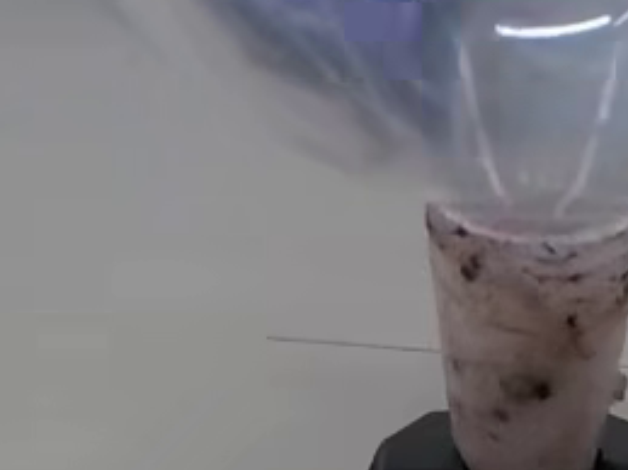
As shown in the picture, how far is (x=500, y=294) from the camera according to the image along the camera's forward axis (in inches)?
2.57

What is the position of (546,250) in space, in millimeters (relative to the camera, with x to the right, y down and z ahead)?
(16, 1, 63)

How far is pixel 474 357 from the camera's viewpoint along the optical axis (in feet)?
0.225

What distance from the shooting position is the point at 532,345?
66 millimetres

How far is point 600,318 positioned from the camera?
0.217ft

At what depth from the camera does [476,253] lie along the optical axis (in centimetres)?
6.5

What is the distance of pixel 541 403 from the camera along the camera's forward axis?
0.068 metres

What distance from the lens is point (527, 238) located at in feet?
0.207

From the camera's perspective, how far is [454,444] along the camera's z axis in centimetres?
7.8

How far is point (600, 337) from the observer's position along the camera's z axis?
0.220 feet

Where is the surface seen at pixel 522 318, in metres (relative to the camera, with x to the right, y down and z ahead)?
(0.015, 0.006, 0.066)

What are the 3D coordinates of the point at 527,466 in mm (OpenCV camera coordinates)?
(16, 18, 71)
